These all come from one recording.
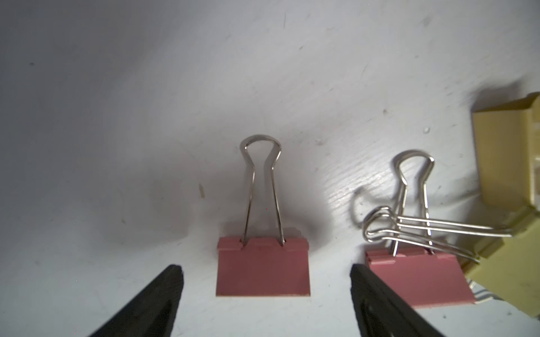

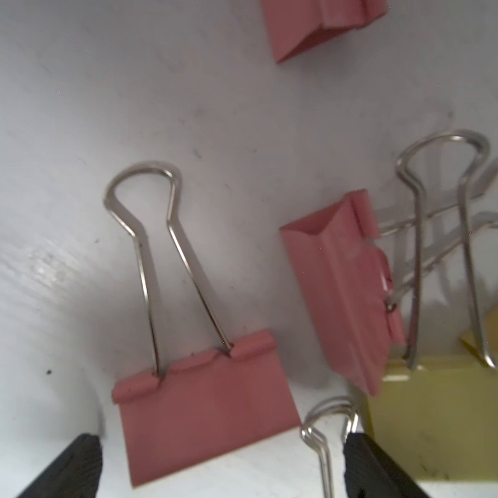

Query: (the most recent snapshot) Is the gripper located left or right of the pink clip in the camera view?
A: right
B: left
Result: B
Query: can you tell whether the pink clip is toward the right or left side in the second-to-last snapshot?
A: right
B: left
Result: A
